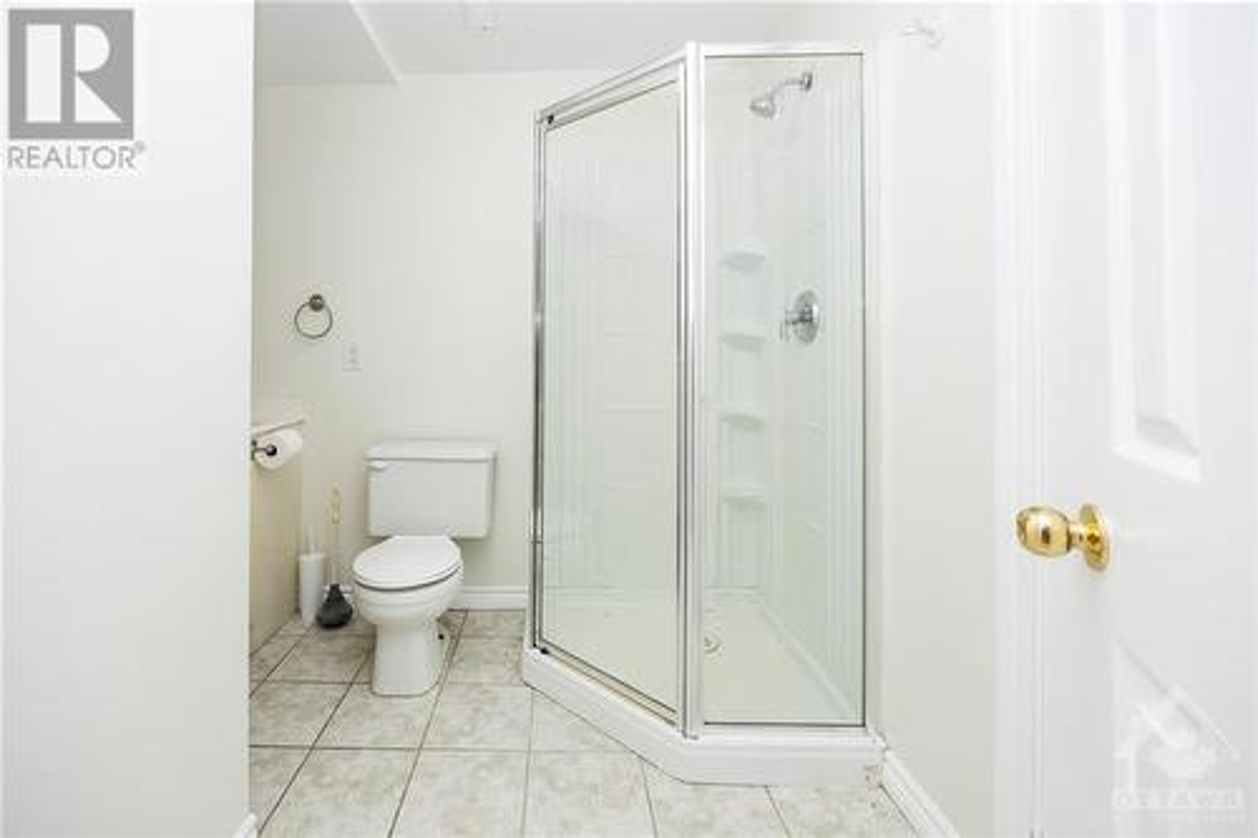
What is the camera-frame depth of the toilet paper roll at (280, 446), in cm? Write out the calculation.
Edge pixels: (252, 447), (302, 447)
Physical span across the line of sight: about 18.2 cm
Apparent span = 302 - 252 = 50 px
Focal length: about 570 px
Depth = focal length * physical span / apparent span = 570 * 18.2 / 50 = 207.5 cm
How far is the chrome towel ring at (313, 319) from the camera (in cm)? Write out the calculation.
Edge pixels: (313, 293), (313, 340)
Physical span across the line of sight: about 20.8 cm
Apparent span = 340 - 293 = 47 px
Depth = focal length * physical span / apparent span = 570 * 20.8 / 47 = 252.3 cm
